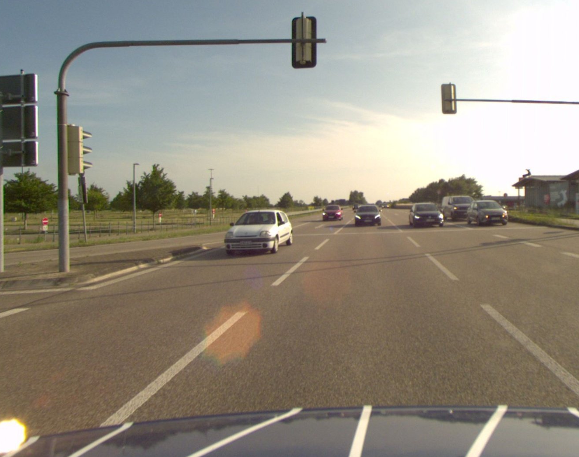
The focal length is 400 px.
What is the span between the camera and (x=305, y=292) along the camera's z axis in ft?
25.4

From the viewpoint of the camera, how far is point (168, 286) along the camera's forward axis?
932 centimetres

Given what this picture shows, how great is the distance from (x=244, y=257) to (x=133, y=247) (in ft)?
25.4

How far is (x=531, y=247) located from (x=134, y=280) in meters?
11.5

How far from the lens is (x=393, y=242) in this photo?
1575 centimetres

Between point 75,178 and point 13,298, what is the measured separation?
2852 mm

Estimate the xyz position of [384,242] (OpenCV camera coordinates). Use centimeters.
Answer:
(402, 59, 1584)

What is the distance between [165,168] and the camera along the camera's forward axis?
186ft

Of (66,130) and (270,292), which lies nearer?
(270,292)

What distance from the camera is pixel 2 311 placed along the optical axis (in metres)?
8.13

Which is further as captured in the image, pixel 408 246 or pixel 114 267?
pixel 408 246

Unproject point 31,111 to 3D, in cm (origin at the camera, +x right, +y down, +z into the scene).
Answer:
(-588, -280, 1079)

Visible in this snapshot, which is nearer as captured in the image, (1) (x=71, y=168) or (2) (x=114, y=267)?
(1) (x=71, y=168)

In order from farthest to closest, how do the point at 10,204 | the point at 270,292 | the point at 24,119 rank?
the point at 10,204
the point at 24,119
the point at 270,292

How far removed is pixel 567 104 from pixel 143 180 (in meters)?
49.9

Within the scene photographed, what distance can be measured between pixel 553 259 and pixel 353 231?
557 inches

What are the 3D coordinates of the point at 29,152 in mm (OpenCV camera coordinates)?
(-5959, -1848, 10902)

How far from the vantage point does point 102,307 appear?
7803 millimetres

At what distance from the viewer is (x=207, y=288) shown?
8738mm

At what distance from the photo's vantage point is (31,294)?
9.48m

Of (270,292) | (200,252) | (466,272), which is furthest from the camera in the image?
(200,252)

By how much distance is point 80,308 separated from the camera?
7829 millimetres

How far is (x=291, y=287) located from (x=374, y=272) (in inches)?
90.5
